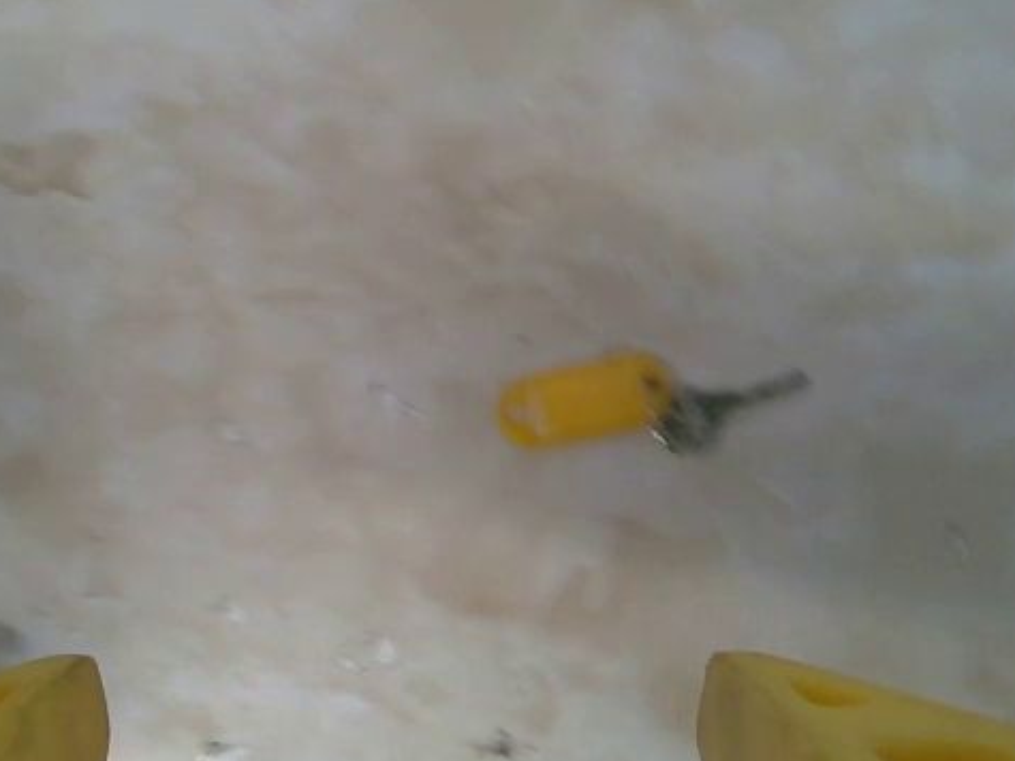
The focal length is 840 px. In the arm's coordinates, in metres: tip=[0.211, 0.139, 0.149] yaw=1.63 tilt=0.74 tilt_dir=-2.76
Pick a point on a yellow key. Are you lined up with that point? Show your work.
Yellow key: pixel (618, 394)
Where the gripper would land if lowered vertically: (545, 632)
Gap right in the picture ≈ 0.023 m
Gap up in the picture ≈ 0.064 m
Picture right, in the arm's axes = (cos(yaw), sin(yaw)) = (cos(1.63), sin(1.63)) = (-0.059, 0.998)
Picture up, in the arm's axes = (-sin(yaw), cos(yaw)) = (-0.998, -0.059)
Move = gap right × picture right + gap up × picture up = 0.023 × (-0.059, 0.998) + 0.064 × (-0.998, -0.059) = (-0.065, 0.019) m
New position = tip + move = (0.211, 0.139) + (-0.065, 0.019) = (0.146, 0.158) m
Length of the move = √((-0.065)² + 0.019²) = 0.068 m
Lined up (within 0.02 m)? 0.068 ≥ 0.02, so no
